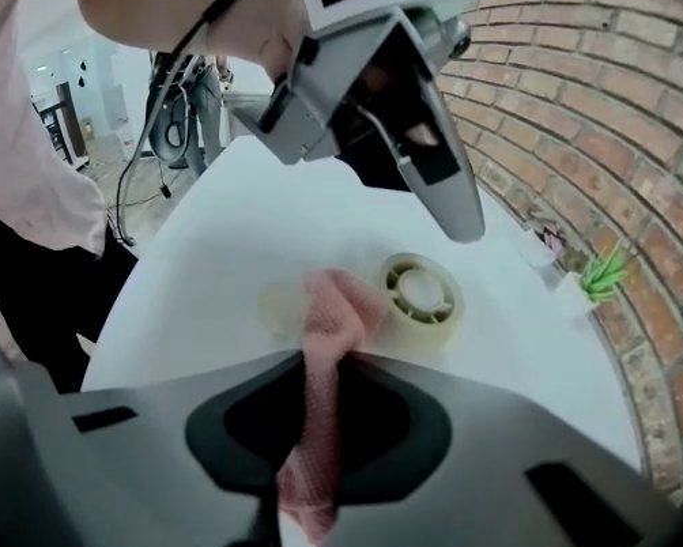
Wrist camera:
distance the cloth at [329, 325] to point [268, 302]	2.6 inches
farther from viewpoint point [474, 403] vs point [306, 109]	Point [474, 403]
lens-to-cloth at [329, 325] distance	4.4 inches
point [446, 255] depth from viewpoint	9.3 inches
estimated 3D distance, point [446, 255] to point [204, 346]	10.2 inches
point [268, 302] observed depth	6.0 inches
